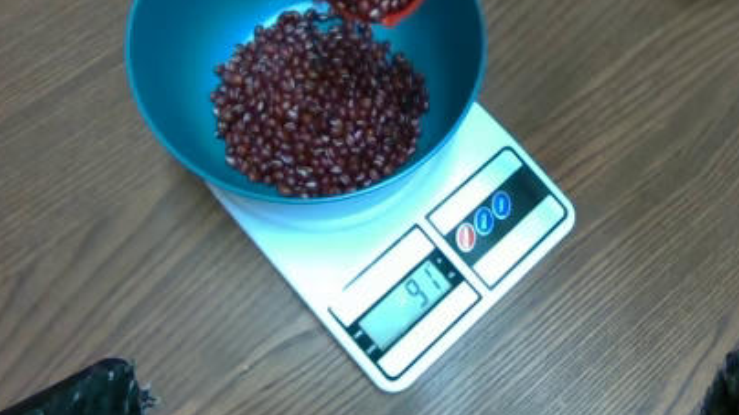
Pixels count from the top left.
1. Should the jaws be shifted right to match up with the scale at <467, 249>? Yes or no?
yes
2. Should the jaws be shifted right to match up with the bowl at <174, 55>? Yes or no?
no
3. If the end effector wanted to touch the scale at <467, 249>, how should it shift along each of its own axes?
1.9cm to the right / 10.9cm down / 21.6cm forward
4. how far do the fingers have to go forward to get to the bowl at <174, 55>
about 23.0cm
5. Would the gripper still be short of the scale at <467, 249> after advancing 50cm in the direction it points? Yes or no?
no
